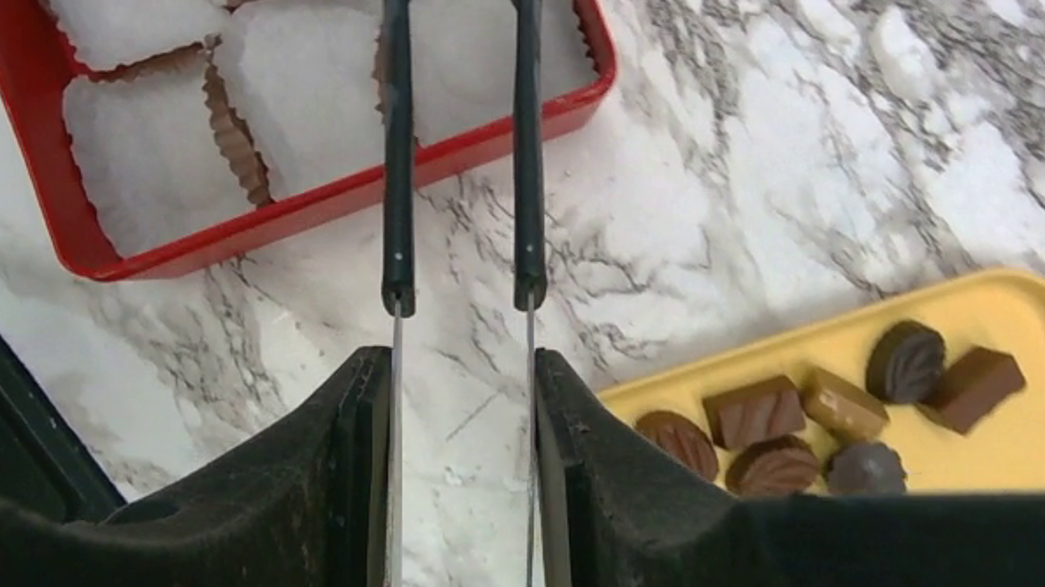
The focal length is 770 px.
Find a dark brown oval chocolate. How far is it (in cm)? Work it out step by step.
Position in the image: (670, 426)
Edge pixels: (646, 414), (717, 463)
Apparent size = sqrt((717 - 646)^2 + (463 - 414)^2) = 86 px
True size: about 3.2 cm
Distance from the camera = focal length * true size / apparent size = 770 * 3.2 / 86 = 28.7 cm
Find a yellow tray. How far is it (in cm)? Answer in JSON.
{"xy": [1042, 447], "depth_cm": 30.6}
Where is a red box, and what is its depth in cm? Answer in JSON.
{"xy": [34, 69], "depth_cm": 27.7}
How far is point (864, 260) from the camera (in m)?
0.31
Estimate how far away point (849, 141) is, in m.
0.31
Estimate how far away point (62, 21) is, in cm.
28.9
